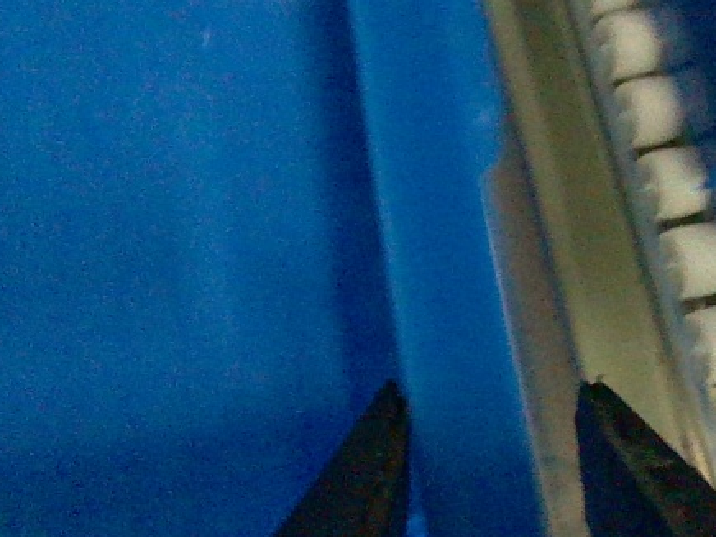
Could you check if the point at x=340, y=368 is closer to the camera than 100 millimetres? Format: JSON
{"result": false}
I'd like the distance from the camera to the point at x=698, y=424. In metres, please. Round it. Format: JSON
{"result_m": 0.25}
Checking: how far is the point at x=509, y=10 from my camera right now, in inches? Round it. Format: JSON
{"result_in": 11}
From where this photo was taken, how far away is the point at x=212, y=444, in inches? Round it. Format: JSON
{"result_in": 9}
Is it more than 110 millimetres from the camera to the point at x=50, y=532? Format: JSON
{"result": true}
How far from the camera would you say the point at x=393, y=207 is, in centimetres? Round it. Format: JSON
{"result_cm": 9}
